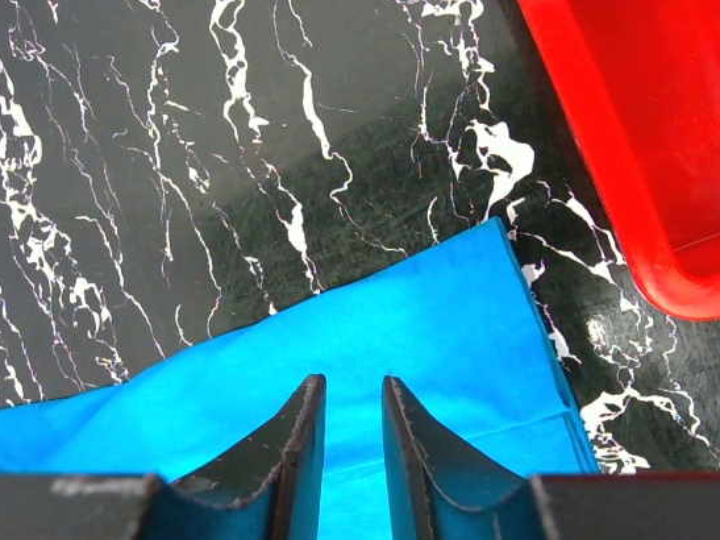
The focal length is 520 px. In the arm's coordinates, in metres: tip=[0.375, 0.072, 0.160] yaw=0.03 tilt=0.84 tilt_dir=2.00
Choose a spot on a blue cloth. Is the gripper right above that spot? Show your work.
Blue cloth: at (448, 322)
Where the gripper would land: (457, 328)
Offset right in the picture ≈ -0.006 m
Offset up in the picture ≈ 0.003 m
Picture right, in the arm's axes = (cos(yaw), sin(yaw)) = (cos(0.03), sin(0.03)) = (1.000, 0.030)
Picture up, in the arm's axes = (-sin(yaw), cos(yaw)) = (-0.030, 1.000)
Move = offset right · picture right + offset up · picture up = -0.006 · (1.000, 0.030) + 0.003 · (-0.030, 1.000) = (-0.006, 0.003) m
Goal = tip + move = (0.375, 0.072) + (-0.006, 0.003) = (0.369, 0.075) m
Length of the move = √((-0.006)² + 0.003²) = 0.007 m
Lined up (within 0.02 m)? 0.007 < 0.02, so yes
